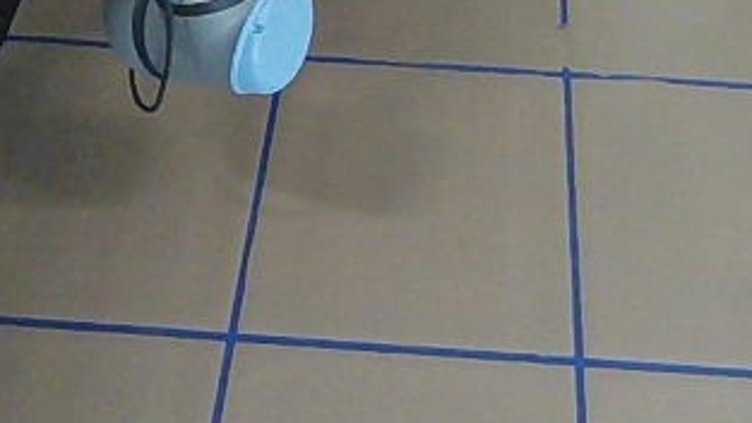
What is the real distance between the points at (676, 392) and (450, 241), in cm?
30.7
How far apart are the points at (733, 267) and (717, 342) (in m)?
0.100
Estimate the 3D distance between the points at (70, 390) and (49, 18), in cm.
55.2
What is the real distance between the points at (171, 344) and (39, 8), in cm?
56.8
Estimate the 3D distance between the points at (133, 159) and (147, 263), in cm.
15.2
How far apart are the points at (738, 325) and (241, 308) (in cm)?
58.3
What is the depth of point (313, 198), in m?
1.121
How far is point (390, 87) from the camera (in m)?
1.223
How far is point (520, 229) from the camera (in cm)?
109.7
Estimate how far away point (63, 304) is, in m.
1.042
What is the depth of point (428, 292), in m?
1.055
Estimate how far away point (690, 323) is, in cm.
103.0
